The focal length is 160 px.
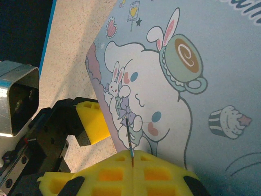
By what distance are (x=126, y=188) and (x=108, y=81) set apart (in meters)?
0.095

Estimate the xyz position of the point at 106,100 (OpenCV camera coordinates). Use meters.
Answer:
(-0.020, 0.001, 0.136)

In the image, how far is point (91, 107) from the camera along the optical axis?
188 millimetres

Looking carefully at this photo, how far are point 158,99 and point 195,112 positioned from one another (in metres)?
0.025

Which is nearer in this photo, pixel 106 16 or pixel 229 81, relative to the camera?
pixel 229 81

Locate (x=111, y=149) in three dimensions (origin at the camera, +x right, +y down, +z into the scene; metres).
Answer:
(-0.029, 0.074, 0.242)

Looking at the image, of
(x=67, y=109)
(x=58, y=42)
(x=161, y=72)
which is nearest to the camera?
(x=161, y=72)

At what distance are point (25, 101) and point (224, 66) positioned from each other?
0.131 m

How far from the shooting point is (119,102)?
124 mm

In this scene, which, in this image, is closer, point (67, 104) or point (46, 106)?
point (67, 104)

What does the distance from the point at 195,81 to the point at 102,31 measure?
0.111 metres

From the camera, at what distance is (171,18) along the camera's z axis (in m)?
0.095

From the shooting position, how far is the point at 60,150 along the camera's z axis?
0.570ft

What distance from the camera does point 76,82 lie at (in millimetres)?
349

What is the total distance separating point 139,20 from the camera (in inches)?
4.56

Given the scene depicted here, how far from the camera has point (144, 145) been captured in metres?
0.101

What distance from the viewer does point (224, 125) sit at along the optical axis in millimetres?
69
